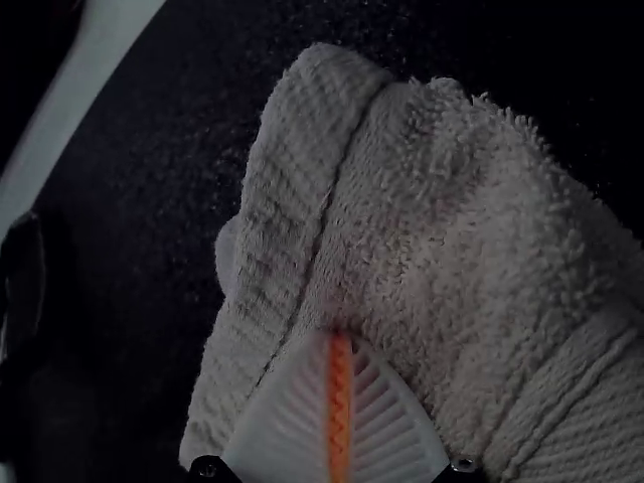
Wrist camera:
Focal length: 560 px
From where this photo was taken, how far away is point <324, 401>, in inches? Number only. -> 4.3
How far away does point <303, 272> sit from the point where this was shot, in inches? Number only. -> 4.9
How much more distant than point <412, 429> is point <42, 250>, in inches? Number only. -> 7.1
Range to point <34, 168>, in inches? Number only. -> 18.6
